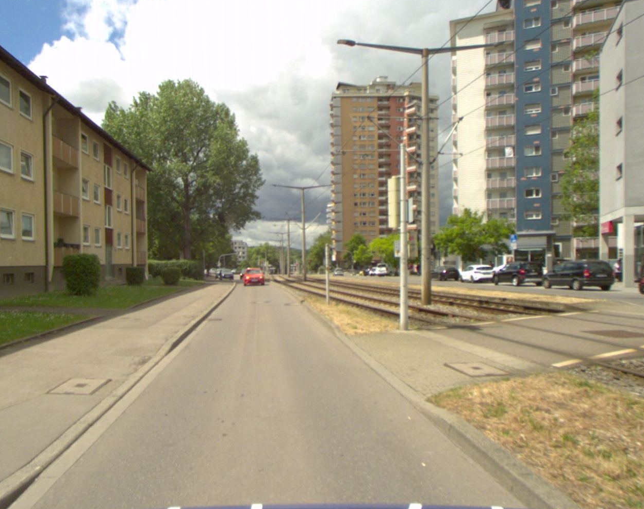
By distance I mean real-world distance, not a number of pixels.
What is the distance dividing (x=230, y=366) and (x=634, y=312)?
487 inches

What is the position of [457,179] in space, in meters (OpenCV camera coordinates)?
(20.06, -11.51, 76.68)

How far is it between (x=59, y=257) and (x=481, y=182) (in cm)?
5911

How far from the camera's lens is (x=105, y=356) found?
7.97 metres

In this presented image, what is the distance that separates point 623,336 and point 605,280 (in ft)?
60.9

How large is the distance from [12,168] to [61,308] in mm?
7626

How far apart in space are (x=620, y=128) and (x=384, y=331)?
2911 cm

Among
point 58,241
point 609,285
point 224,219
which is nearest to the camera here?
point 58,241

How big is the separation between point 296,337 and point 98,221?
23.0 meters

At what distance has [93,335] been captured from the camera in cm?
1013

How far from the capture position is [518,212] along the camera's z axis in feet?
218

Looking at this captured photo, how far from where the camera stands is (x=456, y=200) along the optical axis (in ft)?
252

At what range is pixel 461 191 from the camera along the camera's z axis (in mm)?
69631

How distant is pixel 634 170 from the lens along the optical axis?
3008 centimetres

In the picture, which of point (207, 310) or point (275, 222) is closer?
point (207, 310)

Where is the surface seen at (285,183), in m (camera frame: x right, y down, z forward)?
(-4.14, -7.22, 48.28)

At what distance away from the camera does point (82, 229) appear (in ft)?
81.9

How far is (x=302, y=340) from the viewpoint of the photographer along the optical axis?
9.72 metres

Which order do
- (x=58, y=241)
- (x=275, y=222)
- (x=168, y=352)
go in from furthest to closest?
1. (x=275, y=222)
2. (x=58, y=241)
3. (x=168, y=352)

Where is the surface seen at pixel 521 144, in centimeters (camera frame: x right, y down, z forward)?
(2516, -1431, 6638)

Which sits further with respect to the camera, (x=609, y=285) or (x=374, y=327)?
(x=609, y=285)

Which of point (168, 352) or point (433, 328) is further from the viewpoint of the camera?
point (433, 328)

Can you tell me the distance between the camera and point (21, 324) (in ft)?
35.6
